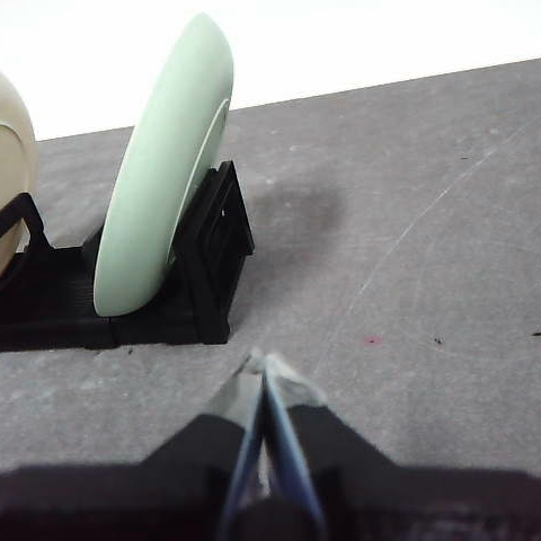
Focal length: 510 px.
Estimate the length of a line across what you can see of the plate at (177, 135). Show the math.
Actual size ≈ 17.3 cm
Edges: (101, 315), (221, 33)
Size in pixels = √((221 − 101)² + (315 − 33)²) = 306 px
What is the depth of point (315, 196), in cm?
47.7
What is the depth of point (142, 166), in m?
0.24
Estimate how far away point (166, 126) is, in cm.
24.2
